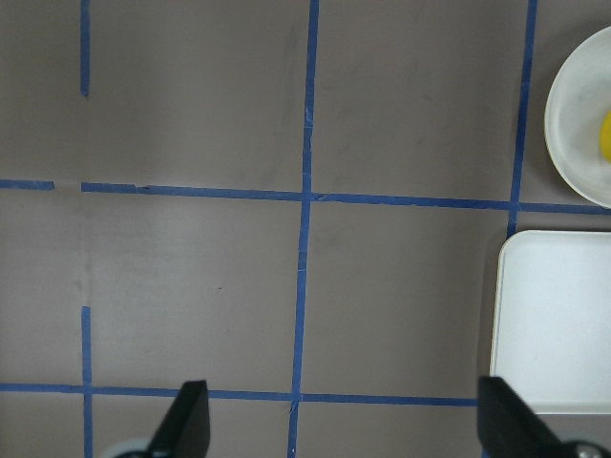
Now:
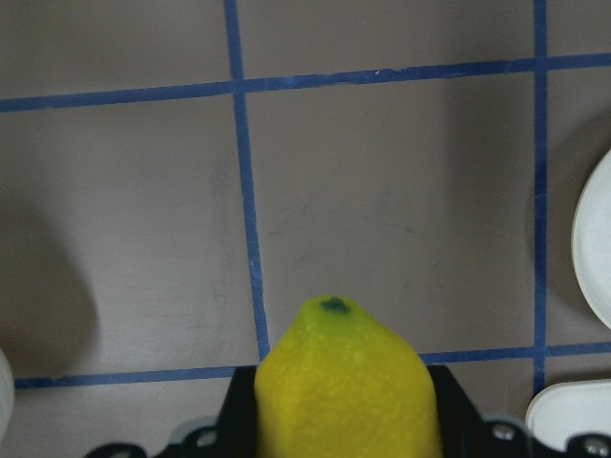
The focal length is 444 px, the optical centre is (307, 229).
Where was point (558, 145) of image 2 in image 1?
[541, 47]
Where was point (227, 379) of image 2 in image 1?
[276, 202]
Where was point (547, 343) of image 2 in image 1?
[520, 200]
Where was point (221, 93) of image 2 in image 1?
out of view
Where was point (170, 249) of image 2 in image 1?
[246, 91]
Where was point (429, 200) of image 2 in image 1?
[444, 77]
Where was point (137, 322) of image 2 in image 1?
[212, 147]
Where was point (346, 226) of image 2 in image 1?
[381, 89]
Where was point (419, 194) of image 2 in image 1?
[438, 71]
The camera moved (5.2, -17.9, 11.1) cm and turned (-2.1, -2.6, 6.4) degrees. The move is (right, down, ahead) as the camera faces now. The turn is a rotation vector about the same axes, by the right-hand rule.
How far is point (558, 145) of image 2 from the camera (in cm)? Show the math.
Same point in image 1: (541, 47)
Lens distortion: small
With the camera's turn undone = (541, 47) rotated by (2.1, 2.6, -6.4) degrees = (548, -4)
Parallax in y = -4 - 145 = -149 px
Pixels from centre = -4 - 229 = -233 px
Depth = (focal length * move down - pixels from centre * move ahead) / parallax = (444 * (-17.9) - (-233) * 11.1) / (-149) = (-7947.6 - (-2586.3)) / (-149) = -5361.3 / (-149) = 36.0 cm
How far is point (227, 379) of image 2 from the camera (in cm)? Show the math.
Same point in image 1: (276, 202)
Lens distortion: small
With the camera's turn undone = (276, 202) rotated by (2.1, 2.6, -6.4) degrees = (292, 188)
Parallax in y = 188 - 379 = -191 px
Pixels from centre = 188 - 229 = -41 px
Depth = (focal length * move down - pixels from centre * move ahead) / parallax = (444 * (-17.9) - (-41) * 11.1) / (-191) = (-7947.6 - (-455.1)) / (-191) = -7492.5 / (-191) = 39.2 cm
